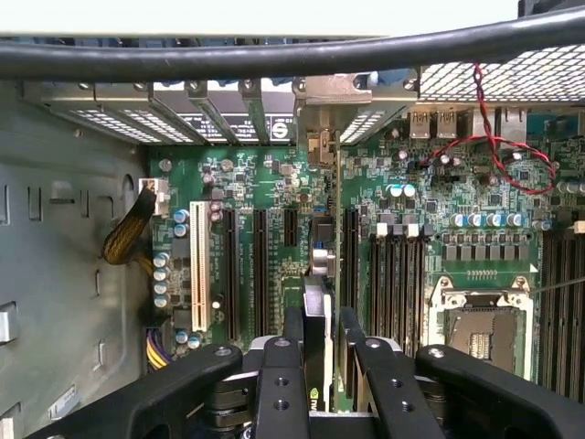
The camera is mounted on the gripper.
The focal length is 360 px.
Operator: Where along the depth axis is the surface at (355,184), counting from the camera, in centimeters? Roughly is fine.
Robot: 25 centimeters
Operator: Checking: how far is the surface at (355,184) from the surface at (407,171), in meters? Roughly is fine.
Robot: 0.04 meters
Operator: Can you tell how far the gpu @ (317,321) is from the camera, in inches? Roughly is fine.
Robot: 5 inches
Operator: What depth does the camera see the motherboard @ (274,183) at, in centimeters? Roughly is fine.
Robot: 25 centimeters
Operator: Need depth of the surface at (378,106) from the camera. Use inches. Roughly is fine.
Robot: 6 inches
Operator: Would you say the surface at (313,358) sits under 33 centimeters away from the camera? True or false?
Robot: true
